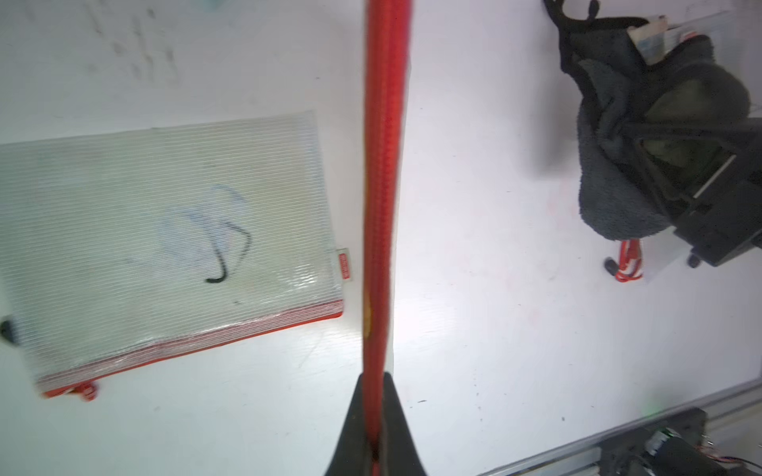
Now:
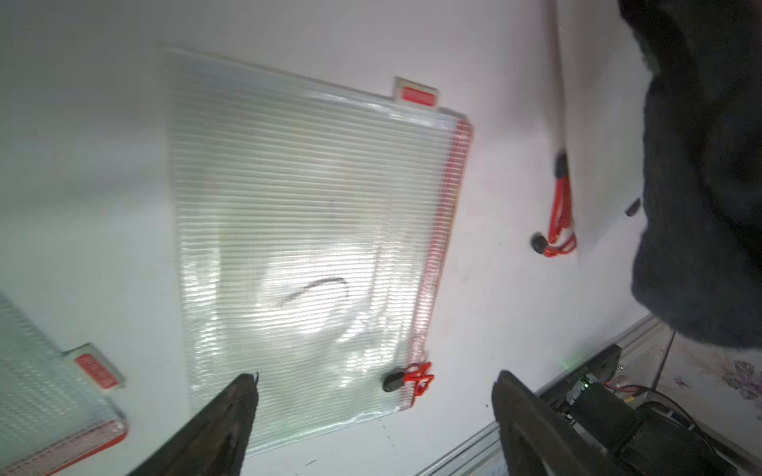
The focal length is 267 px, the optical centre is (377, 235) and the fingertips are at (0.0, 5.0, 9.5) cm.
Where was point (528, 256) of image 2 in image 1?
[602, 275]
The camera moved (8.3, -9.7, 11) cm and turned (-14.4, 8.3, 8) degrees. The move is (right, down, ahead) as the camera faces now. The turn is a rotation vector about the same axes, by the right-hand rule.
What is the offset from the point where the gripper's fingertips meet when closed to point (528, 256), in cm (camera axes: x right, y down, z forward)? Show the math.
In image 1: (602, 275)
Lens distortion: small
With the camera's turn undone = (602, 275) rotated by (14.4, -8.3, -8) degrees = (543, 181)
Shift in y = 181 - 256 = -75 px
Pixels from centre = 181 - 235 = -54 px
Depth = (focal length * move down - pixels from centre * move ahead) / shift = (267 * (-9.7) - (-54) * 11) / (-75) = (-2589.9 - (-594)) / (-75) = -1995.9 / (-75) = 26.6 cm
Right of the camera = (x - centre x) * depth / focal length = (528 - 377) * 26.6 / 267 = 15.0 cm
Down from the camera = (y - centre y) * depth / focal length = (256 - 235) * 26.6 / 267 = 2.1 cm
Offset = (right, down, depth) - fingertips = (15.0, 2.1, 26.6) - (0.0, 5.0, 9.5) = (15.0, -2.9, 17.1) cm
Between the fingers? no
